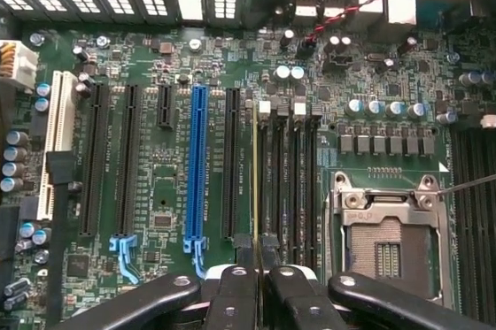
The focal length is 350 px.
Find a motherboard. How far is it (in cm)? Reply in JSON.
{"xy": [209, 138], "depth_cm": 21.6}
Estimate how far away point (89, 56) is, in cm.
22.0
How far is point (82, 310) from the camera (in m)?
0.19
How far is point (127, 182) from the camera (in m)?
0.20
